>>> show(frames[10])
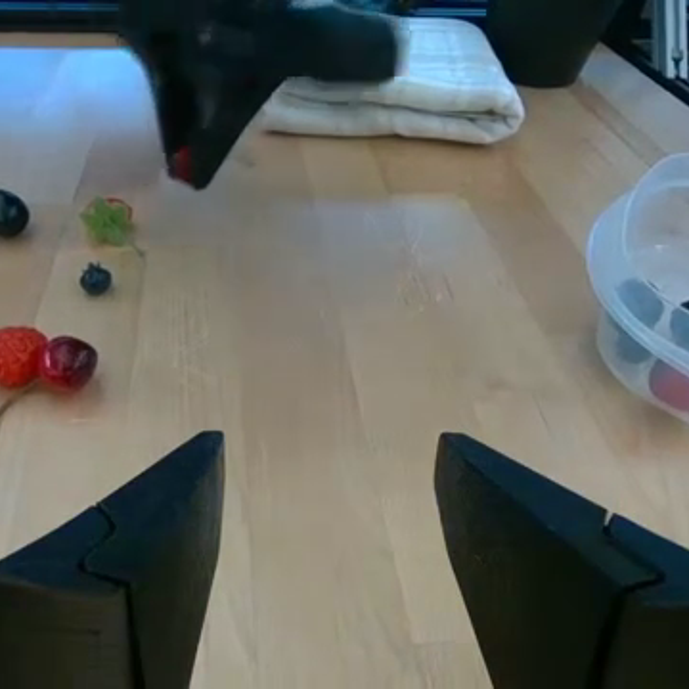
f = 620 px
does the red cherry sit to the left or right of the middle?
left

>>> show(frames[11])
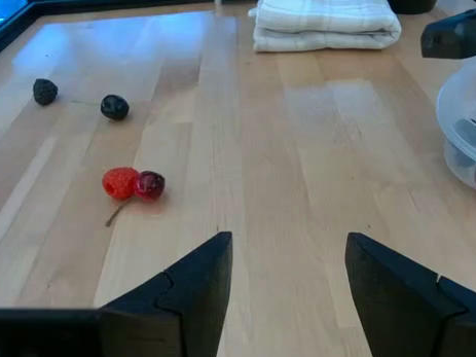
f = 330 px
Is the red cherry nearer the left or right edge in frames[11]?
left

